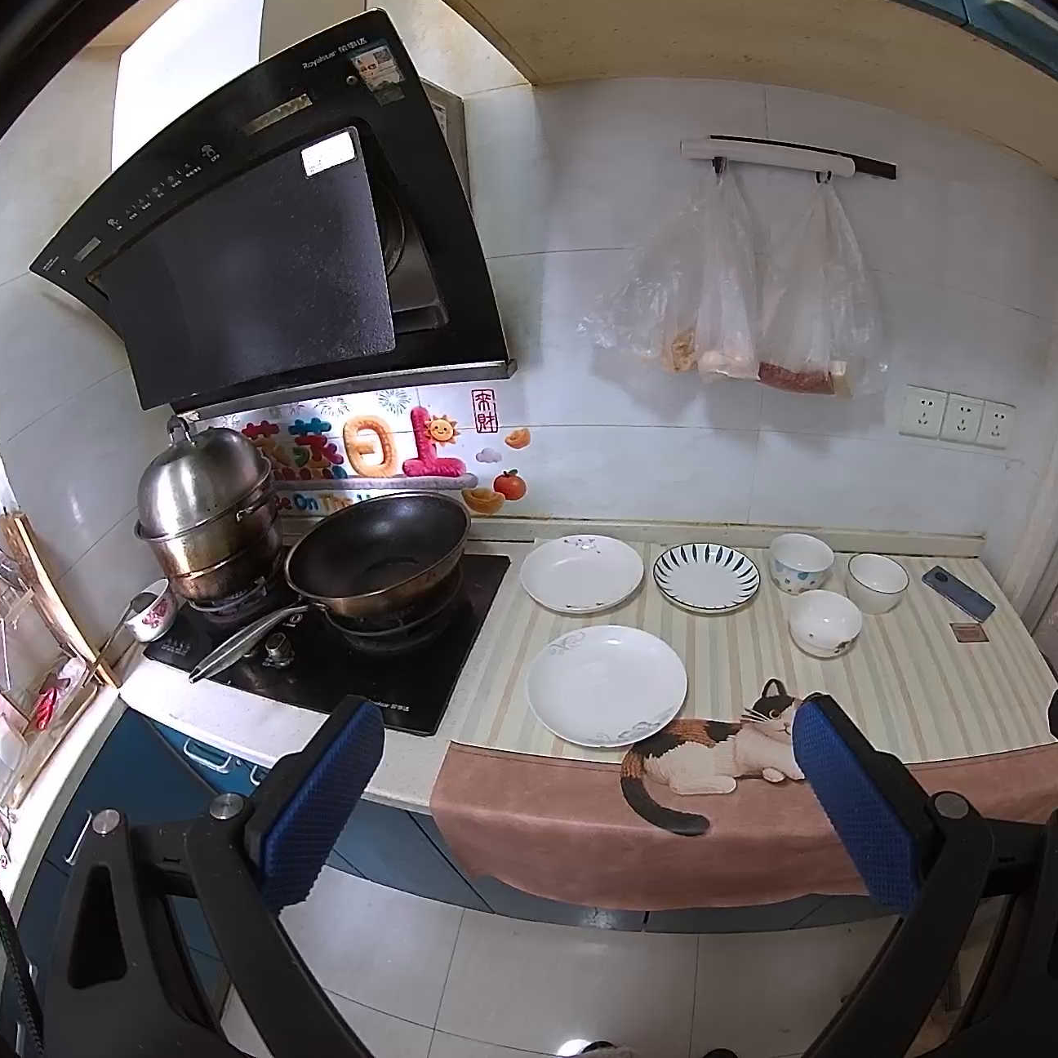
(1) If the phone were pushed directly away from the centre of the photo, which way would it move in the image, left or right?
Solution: right
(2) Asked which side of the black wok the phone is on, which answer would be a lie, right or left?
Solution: left
